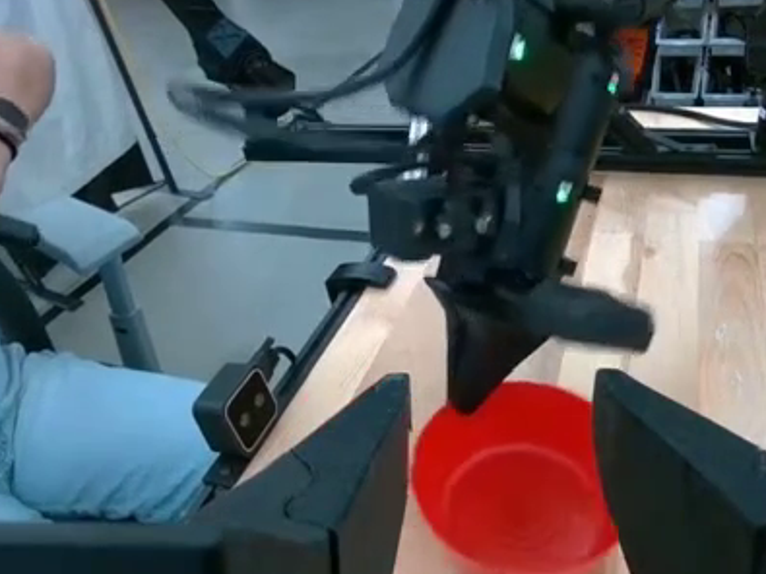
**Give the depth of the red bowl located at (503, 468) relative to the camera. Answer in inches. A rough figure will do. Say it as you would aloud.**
fifteen inches

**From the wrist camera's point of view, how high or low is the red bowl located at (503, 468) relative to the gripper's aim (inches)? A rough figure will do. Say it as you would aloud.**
seven inches down

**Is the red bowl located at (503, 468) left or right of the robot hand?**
right

